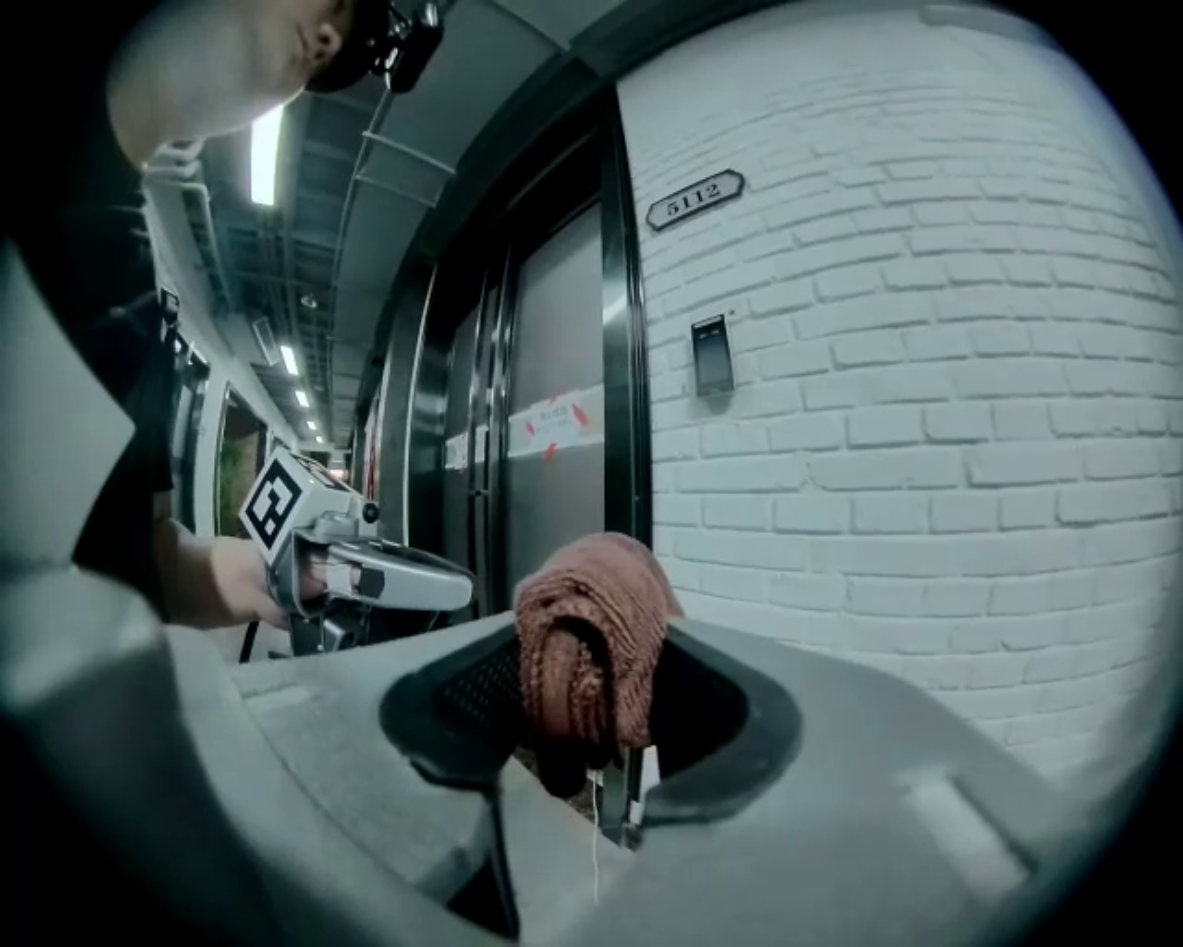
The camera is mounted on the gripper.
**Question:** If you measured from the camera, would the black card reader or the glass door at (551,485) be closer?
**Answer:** the black card reader

